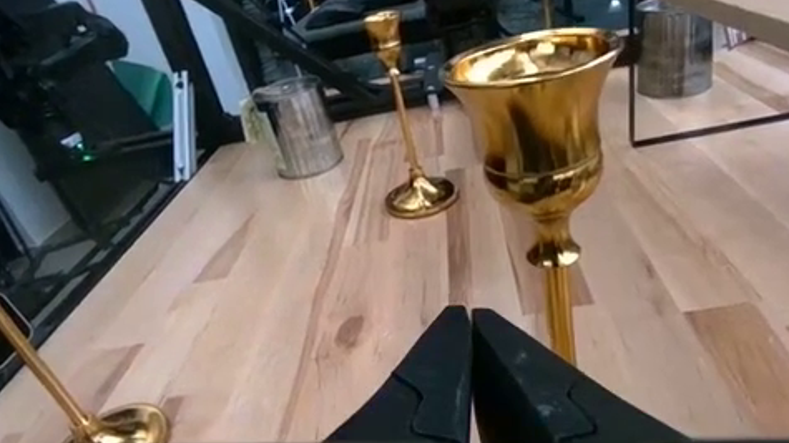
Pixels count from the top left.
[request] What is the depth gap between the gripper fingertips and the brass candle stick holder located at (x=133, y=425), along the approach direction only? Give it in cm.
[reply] 15.0
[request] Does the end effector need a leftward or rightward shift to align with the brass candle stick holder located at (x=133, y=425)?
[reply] left
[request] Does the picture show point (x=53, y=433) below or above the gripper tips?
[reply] below
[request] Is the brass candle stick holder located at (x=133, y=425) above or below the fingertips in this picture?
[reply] below
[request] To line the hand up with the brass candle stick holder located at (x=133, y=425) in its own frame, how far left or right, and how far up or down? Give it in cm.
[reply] left 17.7, down 15.2
